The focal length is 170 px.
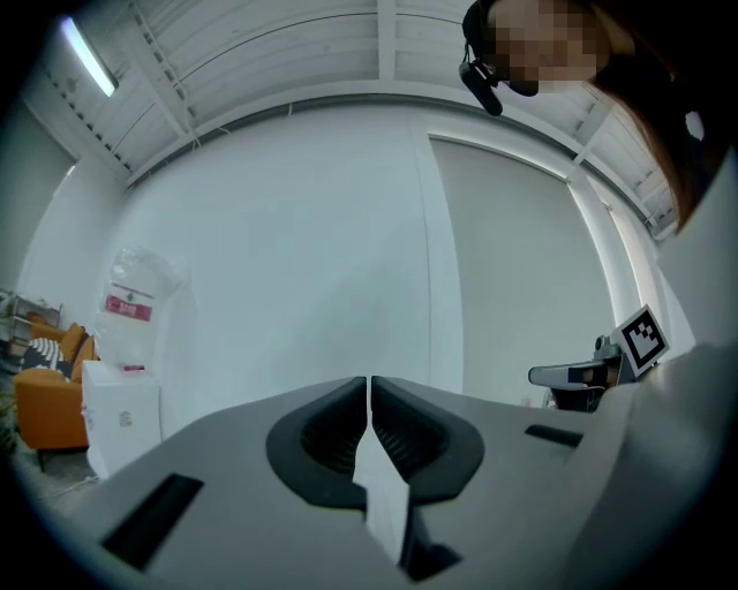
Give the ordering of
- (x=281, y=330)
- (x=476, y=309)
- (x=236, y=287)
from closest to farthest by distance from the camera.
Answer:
1. (x=281, y=330)
2. (x=236, y=287)
3. (x=476, y=309)

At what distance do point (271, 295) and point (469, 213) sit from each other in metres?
0.97

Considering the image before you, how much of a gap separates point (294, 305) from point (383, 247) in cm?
34.9

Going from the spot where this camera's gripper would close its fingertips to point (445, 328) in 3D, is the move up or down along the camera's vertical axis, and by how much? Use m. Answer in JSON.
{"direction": "down", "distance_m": 0.052}

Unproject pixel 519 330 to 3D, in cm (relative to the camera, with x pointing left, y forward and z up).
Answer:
(-62.4, 58.7, -15.2)

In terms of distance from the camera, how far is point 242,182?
0.75 metres

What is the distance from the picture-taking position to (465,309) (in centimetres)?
61.3

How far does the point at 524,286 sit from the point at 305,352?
0.94m

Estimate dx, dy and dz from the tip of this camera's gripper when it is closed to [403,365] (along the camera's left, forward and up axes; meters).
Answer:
(-0.084, 0.346, -0.147)

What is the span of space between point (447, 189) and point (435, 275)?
2.127 ft

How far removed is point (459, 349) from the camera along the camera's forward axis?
467 mm

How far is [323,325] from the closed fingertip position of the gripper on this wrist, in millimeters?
418

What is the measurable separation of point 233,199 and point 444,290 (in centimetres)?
108.2

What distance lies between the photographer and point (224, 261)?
59.1 centimetres

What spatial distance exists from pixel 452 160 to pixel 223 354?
1609 mm

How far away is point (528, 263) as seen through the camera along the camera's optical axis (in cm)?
68.9

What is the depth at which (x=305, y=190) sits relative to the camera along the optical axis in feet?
2.25

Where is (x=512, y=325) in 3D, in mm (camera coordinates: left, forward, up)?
(-588, 593, -132)

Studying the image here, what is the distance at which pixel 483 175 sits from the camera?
2.964 feet

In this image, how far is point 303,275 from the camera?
55.2 centimetres

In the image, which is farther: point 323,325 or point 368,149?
point 368,149

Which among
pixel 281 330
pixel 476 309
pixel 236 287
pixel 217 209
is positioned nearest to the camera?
pixel 281 330

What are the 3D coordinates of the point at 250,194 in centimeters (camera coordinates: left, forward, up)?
(60.1, 71.1, 50.5)

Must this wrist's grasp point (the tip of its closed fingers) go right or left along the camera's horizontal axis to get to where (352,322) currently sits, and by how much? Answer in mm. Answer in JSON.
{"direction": "left", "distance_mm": 59}

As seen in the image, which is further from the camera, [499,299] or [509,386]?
[499,299]

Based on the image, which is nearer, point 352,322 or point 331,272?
point 352,322

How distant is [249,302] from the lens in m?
0.53
